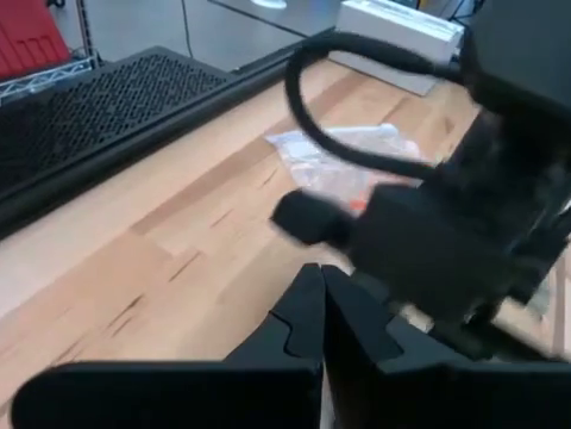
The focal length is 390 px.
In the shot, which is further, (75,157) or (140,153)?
(140,153)

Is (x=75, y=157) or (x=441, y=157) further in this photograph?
(x=441, y=157)

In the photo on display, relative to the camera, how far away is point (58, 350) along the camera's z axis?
0.673ft

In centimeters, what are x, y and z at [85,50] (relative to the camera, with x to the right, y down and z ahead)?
(-57.0, -46.5, 109.2)

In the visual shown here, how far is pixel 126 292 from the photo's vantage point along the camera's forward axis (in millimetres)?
240

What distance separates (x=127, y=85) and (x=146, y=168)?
47.0cm

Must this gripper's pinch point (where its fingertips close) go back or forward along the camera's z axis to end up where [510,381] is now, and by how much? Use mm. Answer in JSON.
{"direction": "back", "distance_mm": 75}

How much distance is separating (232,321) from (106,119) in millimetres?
515

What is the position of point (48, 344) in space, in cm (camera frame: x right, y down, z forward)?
(-12.8, 7.0, 20.6)

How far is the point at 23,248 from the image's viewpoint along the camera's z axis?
24.9 centimetres

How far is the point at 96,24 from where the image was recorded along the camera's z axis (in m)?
2.364

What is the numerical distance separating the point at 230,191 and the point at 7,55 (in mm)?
979

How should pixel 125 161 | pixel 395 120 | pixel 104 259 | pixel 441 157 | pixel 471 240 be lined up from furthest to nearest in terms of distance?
pixel 395 120 > pixel 441 157 > pixel 125 161 > pixel 104 259 > pixel 471 240

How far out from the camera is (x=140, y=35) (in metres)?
2.370

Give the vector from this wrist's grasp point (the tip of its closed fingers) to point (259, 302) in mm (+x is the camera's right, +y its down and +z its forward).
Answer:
(-27, 38, 145)

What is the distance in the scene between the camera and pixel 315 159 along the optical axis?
38.5cm

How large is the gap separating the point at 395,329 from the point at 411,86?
53.8cm

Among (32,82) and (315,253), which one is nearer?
(315,253)

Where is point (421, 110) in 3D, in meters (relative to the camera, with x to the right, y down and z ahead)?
(0.181, -0.138, 0.512)

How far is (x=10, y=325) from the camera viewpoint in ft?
0.688

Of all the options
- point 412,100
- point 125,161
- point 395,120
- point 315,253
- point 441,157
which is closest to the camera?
point 315,253

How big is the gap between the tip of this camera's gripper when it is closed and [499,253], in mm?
74

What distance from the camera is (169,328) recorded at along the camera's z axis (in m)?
0.228

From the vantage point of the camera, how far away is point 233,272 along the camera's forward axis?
0.269m

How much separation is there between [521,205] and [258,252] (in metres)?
0.184

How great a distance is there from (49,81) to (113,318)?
1058mm

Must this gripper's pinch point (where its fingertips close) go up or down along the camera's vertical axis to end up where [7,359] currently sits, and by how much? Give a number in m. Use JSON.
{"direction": "down", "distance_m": 0.054}
